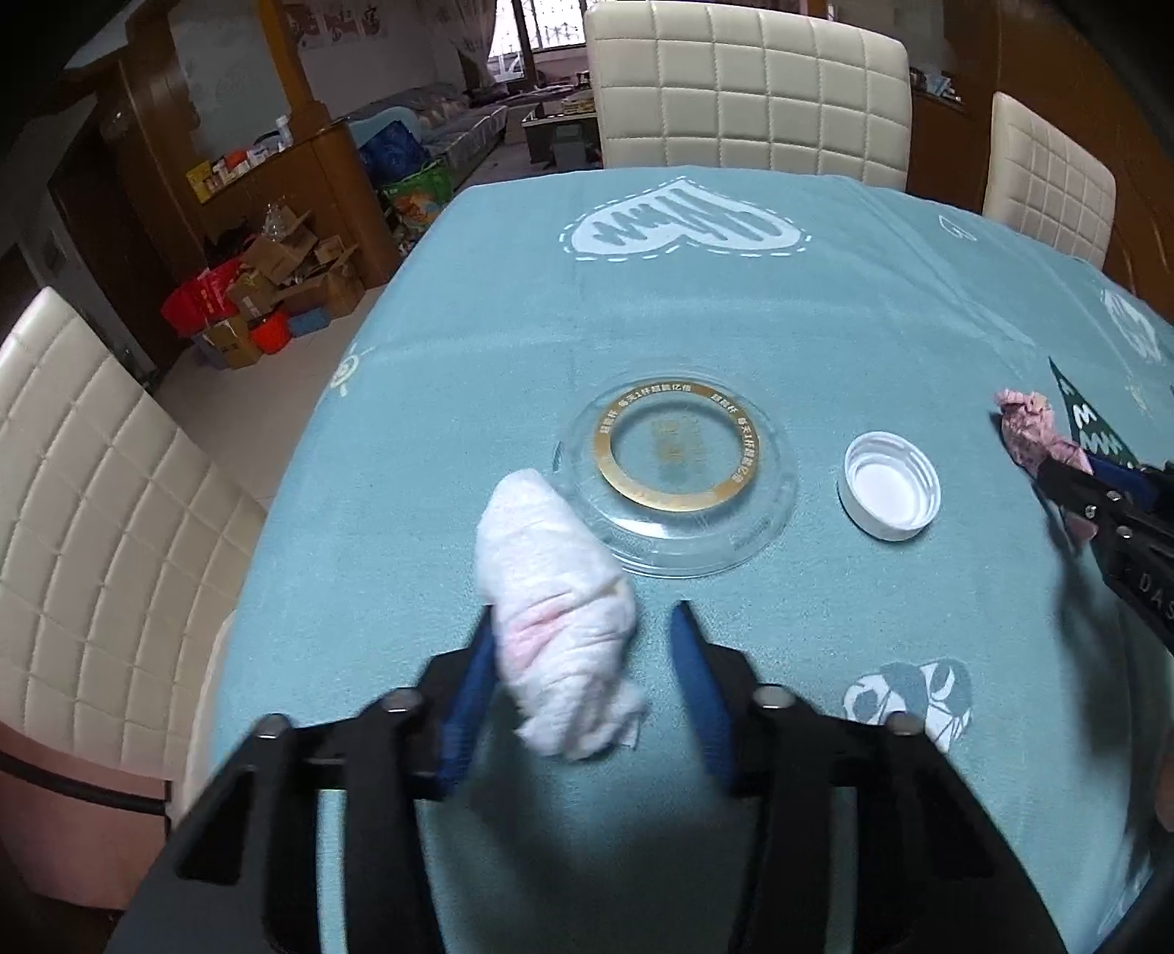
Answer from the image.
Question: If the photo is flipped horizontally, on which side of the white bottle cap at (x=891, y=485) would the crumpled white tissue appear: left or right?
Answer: Right

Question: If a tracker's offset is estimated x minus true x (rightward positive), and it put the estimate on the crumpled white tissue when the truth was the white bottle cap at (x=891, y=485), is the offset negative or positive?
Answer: Negative

